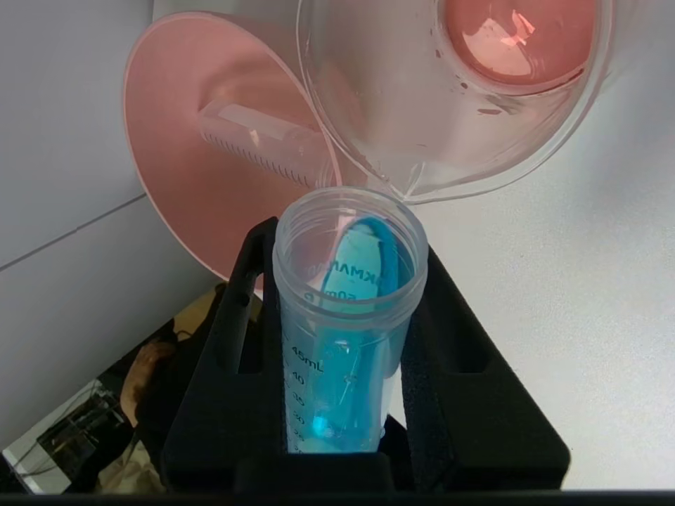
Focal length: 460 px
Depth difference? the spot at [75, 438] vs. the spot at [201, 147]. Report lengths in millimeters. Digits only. 1442
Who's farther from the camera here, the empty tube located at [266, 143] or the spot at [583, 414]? spot at [583, 414]
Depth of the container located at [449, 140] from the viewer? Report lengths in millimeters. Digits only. 241
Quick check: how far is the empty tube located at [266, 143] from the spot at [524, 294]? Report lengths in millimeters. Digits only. 166
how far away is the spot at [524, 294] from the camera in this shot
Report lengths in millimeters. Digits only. 265
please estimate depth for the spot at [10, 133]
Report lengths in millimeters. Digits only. 264
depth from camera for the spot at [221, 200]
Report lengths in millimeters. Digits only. 295
